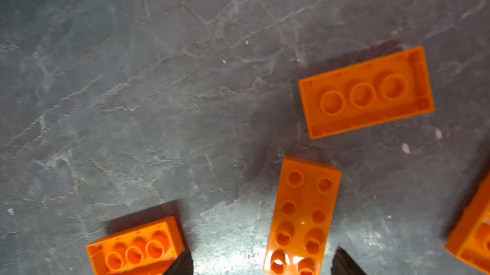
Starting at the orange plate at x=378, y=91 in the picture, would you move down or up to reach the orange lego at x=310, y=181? Down
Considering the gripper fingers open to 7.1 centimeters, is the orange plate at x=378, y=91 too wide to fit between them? Nope
